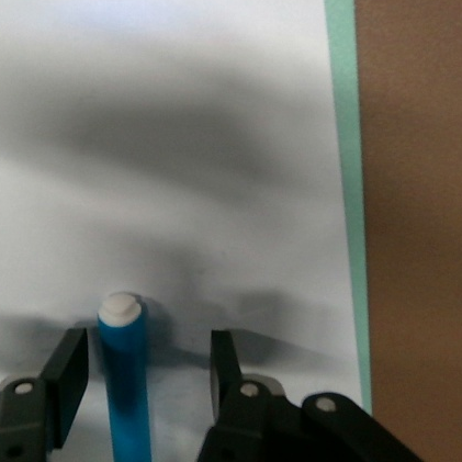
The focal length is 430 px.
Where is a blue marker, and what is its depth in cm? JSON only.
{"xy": [124, 375], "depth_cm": 15.0}
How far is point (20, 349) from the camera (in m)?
0.165
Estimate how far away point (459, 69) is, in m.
0.132
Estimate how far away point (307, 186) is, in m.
0.143
